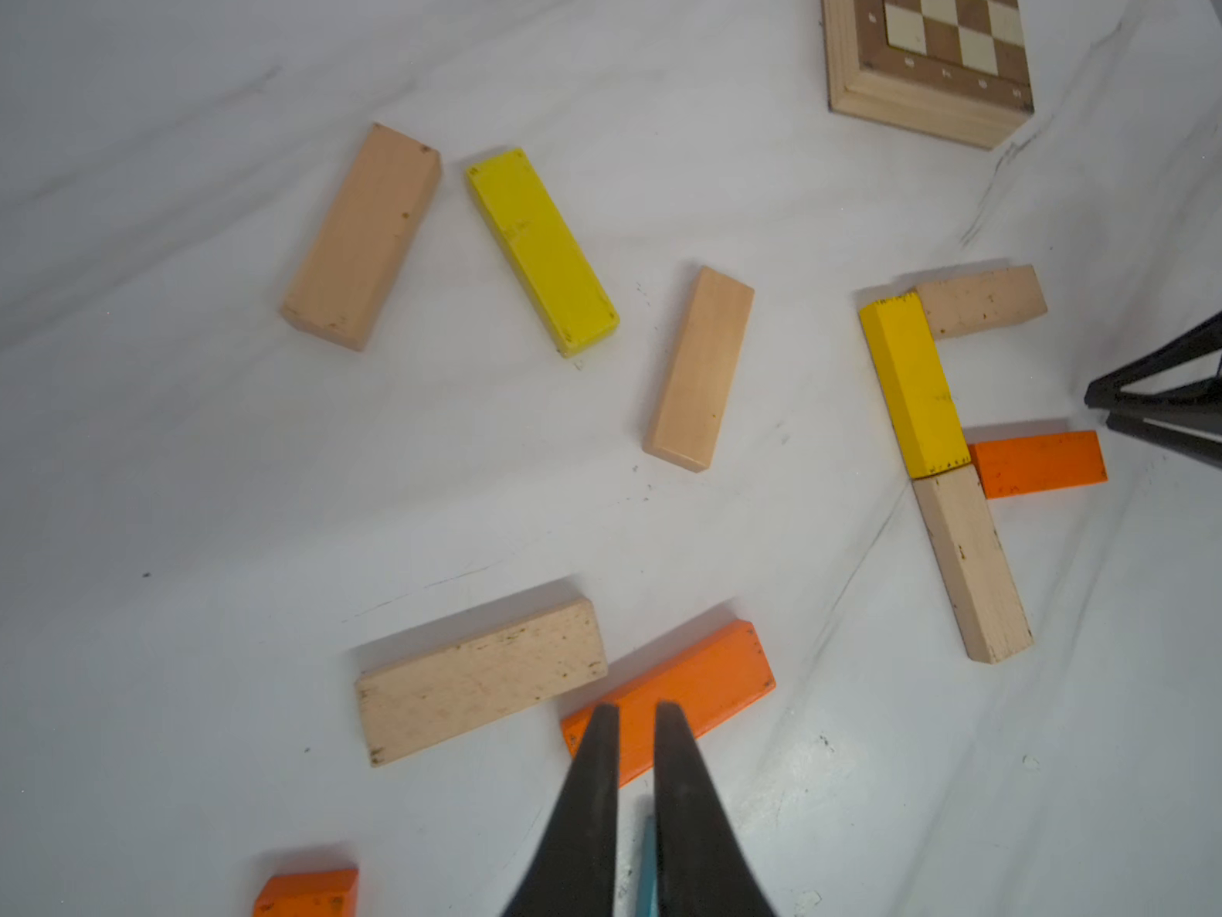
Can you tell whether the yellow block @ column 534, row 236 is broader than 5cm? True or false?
false
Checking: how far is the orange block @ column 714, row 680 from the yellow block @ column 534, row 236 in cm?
19.5cm
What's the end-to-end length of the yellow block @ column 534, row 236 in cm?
9.0cm
